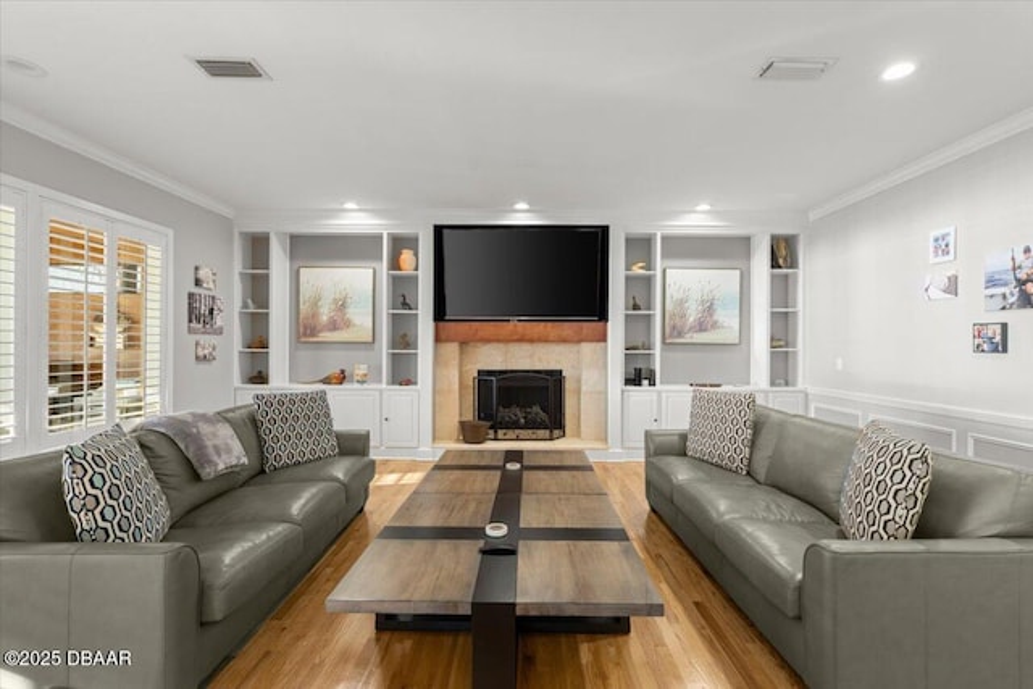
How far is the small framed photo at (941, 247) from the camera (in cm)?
404.7
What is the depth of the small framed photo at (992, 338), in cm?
364.4
